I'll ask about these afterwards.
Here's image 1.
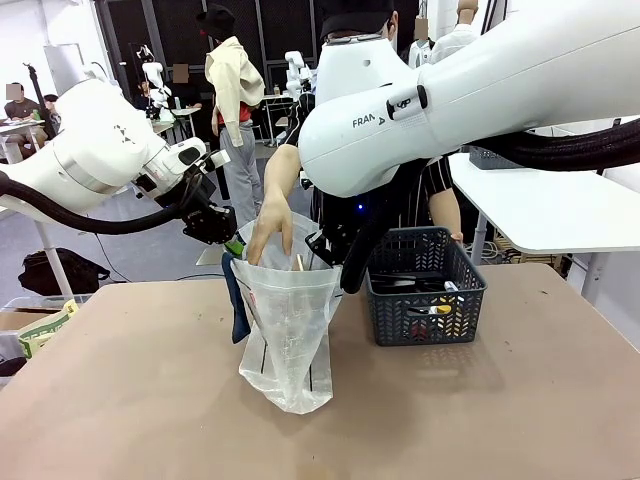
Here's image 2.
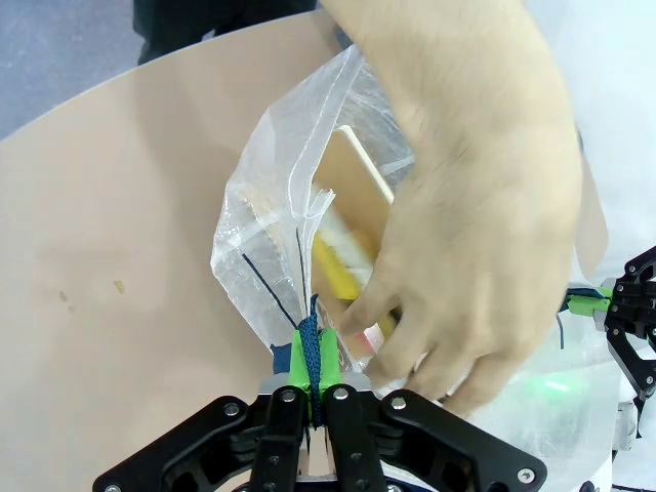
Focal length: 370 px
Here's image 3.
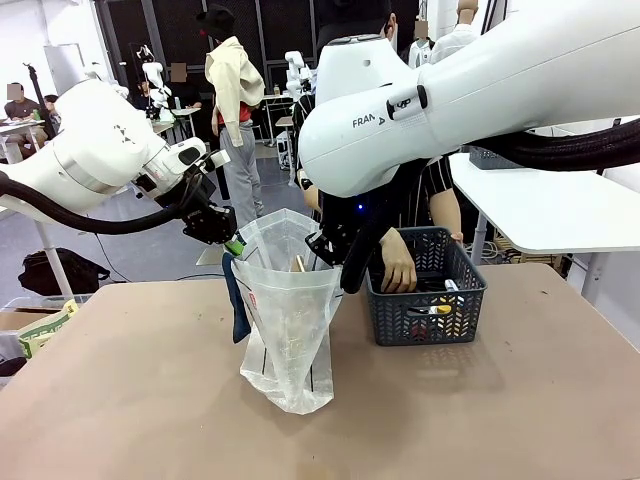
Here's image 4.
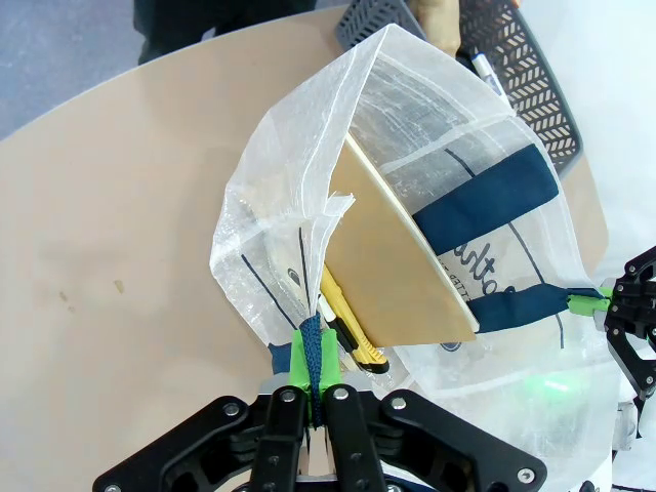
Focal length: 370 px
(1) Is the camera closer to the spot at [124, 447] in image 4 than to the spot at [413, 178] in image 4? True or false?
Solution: false
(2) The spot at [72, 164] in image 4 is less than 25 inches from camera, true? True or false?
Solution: true
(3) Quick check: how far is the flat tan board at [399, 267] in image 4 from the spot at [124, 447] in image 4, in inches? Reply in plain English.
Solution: As the crow flies, the flat tan board at [399, 267] in image 4 to the spot at [124, 447] in image 4 is 12.3 inches.
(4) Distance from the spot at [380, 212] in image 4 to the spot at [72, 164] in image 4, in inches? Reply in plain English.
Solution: Between the spot at [72, 164] in image 4 and the spot at [380, 212] in image 4, the distance is 11.3 inches.
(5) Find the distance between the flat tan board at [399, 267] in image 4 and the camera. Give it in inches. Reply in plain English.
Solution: The flat tan board at [399, 267] in image 4 is at a depth of 10.9 inches.
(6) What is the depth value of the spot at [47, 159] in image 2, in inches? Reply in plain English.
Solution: Judging by eye, the spot at [47, 159] in image 2 is 10.9 inches from the camera.
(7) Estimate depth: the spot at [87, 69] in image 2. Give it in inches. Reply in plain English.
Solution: Measured from the camera, the spot at [87, 69] in image 2 is 39.7 inches away.
